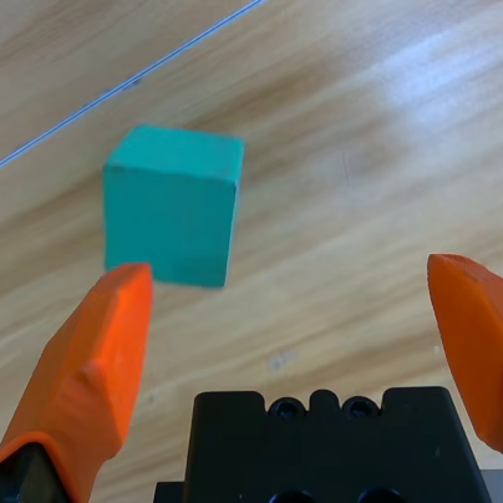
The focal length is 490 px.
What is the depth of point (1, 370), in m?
0.24
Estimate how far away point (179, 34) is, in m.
0.16
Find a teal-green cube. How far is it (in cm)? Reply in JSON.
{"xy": [171, 178], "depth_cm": 14.3}
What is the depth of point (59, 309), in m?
0.22
